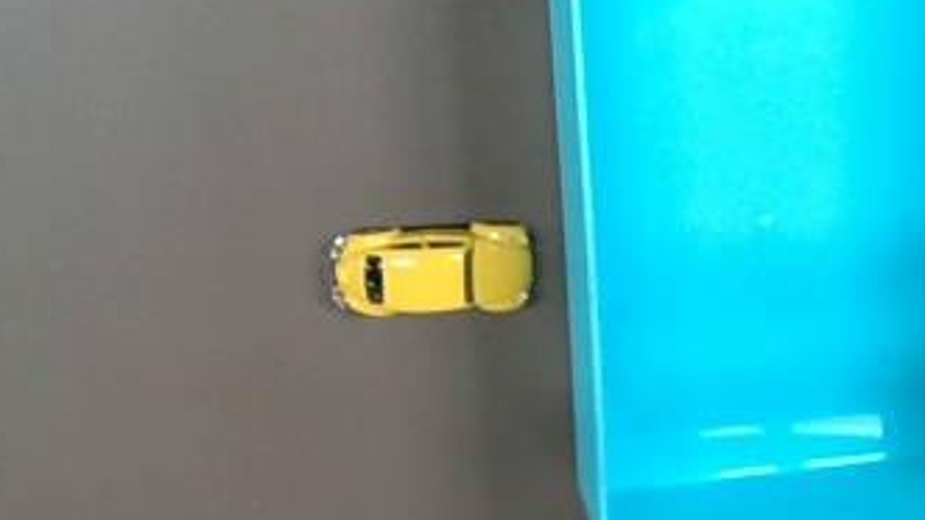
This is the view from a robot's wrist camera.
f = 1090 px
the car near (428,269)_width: 5 centimeters.
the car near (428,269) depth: 56 centimeters.
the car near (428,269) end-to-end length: 11 centimeters.
